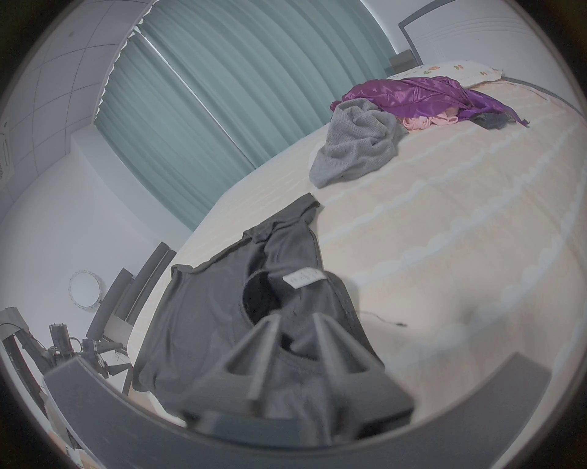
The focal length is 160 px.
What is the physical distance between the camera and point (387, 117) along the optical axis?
24.3cm

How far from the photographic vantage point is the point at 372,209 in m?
0.189

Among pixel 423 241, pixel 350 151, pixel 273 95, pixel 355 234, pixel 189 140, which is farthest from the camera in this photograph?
pixel 189 140

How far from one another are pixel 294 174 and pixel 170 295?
539 millimetres

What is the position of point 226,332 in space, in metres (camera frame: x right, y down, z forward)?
(-0.090, 0.132, 0.184)

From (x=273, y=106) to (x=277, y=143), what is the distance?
1.107 feet

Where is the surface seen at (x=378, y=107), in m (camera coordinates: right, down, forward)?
(0.181, -0.270, 0.253)

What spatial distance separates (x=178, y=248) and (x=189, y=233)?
312 mm

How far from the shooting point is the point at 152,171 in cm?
161.3

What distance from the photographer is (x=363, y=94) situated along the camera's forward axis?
0.246 meters

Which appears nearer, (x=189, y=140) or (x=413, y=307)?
(x=413, y=307)

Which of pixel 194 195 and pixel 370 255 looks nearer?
pixel 370 255

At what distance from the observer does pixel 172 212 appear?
2.102 metres

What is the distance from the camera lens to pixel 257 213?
0.425m

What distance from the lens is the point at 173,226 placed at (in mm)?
2092

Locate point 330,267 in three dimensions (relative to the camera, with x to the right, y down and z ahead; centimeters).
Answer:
(4.2, 3.6, 17.2)

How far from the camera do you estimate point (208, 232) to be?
0.664 metres

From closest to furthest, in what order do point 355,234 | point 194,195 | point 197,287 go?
point 355,234 → point 197,287 → point 194,195

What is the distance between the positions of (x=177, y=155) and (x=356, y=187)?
2086 mm

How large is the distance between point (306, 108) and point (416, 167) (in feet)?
4.491

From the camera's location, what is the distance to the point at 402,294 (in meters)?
0.109

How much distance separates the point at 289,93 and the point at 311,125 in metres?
0.334

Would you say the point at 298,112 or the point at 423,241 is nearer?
the point at 423,241
